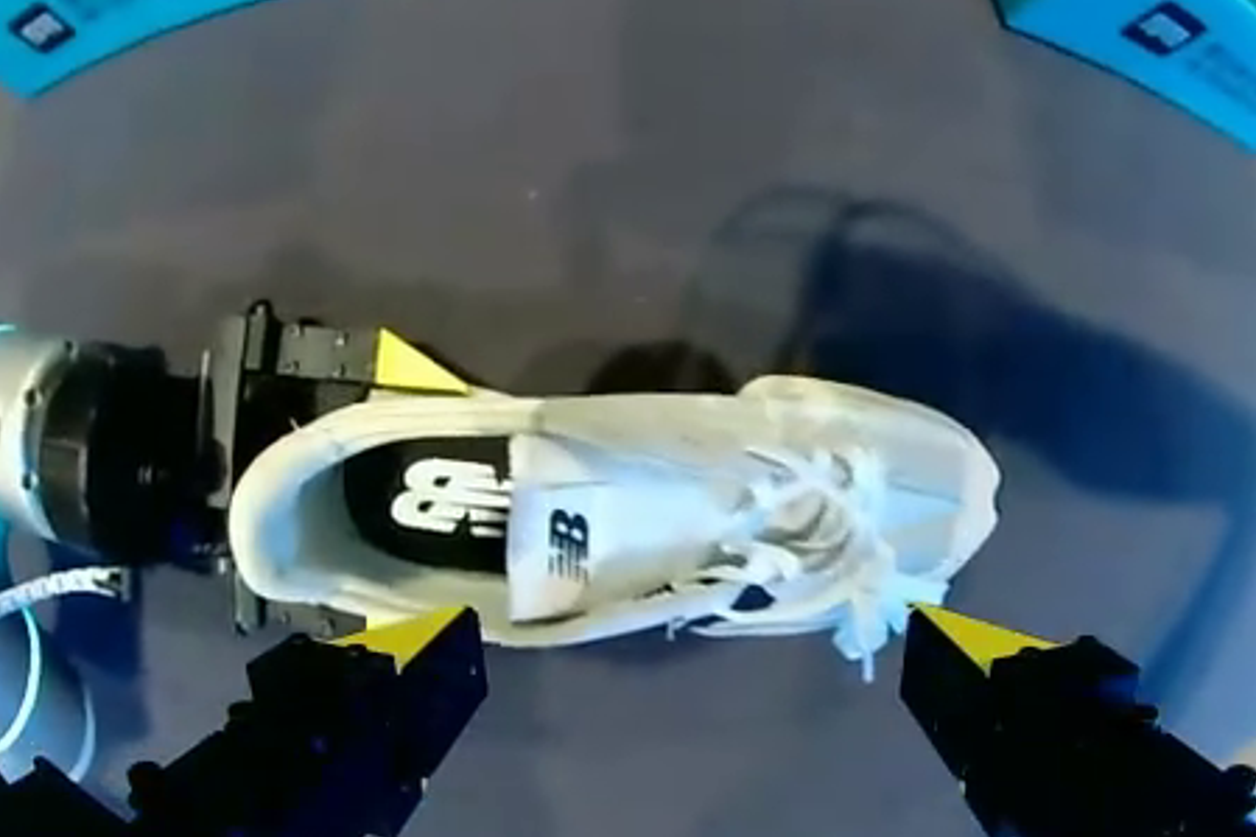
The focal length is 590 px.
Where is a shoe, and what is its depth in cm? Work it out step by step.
Pixel: (790, 508)
Opposite edges: (602, 635), (621, 395)
Span in pixels = sqrt((621 - 602)^2 + (635 - 395)^2) = 241 px
Actual span: about 7.4 cm
Distance = focal length * actual span / span in pixels = 590 * 7.4 / 241 = 18.1 cm
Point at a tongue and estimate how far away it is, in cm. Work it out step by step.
Pixel: (605, 530)
Opposite edges: (511, 528), (729, 533)
Span in pixels = sqrt((729 - 511)^2 + (533 - 528)^2) = 218 px
Actual span: about 6.8 cm
Distance = focal length * actual span / span in pixels = 590 * 6.8 / 218 = 18.4 cm
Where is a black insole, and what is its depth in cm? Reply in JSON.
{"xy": [423, 496], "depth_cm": 20.1}
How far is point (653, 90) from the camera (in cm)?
26.2
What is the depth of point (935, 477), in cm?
22.0
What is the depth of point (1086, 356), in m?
0.299
